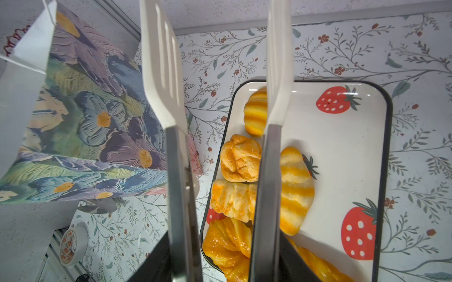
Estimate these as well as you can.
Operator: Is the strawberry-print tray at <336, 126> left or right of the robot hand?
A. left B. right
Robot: B
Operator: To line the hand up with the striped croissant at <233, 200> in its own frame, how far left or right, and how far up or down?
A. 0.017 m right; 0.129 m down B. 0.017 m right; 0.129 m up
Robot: A
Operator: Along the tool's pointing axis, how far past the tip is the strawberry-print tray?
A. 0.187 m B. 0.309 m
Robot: A
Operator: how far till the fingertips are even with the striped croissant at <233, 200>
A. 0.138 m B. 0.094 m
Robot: A
